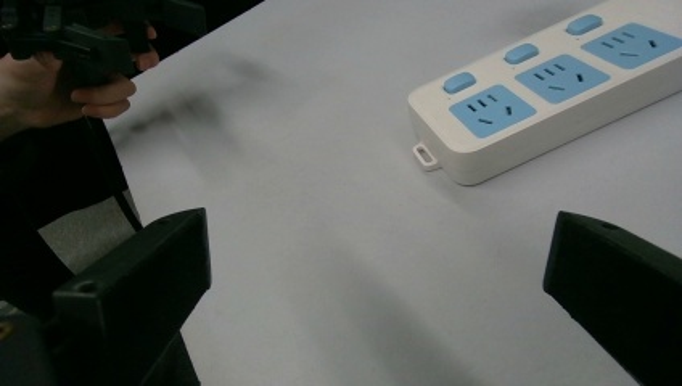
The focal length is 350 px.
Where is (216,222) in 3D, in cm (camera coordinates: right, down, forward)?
(-8.9, 2.1, 25.2)

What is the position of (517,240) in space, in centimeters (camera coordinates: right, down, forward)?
(8.8, 2.3, 17.2)

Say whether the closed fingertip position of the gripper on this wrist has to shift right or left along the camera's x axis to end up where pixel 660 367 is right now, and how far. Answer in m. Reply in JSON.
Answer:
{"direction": "right", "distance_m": 0.050}

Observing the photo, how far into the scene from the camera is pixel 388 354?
0.16m

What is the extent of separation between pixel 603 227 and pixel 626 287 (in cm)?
1.5

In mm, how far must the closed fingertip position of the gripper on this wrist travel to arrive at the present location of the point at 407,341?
79

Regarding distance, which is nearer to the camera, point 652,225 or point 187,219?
point 187,219

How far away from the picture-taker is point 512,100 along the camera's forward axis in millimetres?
189

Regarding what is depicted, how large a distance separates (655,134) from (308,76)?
26.6 centimetres

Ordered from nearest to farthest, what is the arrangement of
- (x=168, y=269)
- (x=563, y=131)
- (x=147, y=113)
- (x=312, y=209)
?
(x=168, y=269), (x=563, y=131), (x=312, y=209), (x=147, y=113)

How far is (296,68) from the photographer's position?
1.173 ft

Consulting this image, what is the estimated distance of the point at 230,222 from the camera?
247 millimetres

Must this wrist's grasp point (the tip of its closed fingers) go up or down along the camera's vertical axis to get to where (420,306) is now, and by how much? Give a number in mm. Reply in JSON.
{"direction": "down", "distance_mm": 46}

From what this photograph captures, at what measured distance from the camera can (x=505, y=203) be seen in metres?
0.19

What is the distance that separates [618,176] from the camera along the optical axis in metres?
0.17

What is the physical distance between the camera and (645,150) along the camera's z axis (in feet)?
0.59

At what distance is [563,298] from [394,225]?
11.6cm

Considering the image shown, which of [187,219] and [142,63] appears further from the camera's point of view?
[142,63]

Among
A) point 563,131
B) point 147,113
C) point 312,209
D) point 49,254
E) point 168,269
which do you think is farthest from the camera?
point 49,254

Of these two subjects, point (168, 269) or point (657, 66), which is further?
point (657, 66)

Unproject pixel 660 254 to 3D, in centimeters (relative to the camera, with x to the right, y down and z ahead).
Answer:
(6.3, 1.2, 6.8)

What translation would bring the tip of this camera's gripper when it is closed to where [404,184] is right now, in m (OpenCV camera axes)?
(0.031, -0.014, 0.105)

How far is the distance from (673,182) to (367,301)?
15.6cm

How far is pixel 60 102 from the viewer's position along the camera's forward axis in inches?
12.40

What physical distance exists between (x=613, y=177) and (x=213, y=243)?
23.9 centimetres

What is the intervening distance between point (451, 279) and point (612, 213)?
82mm

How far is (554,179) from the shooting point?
18.6cm
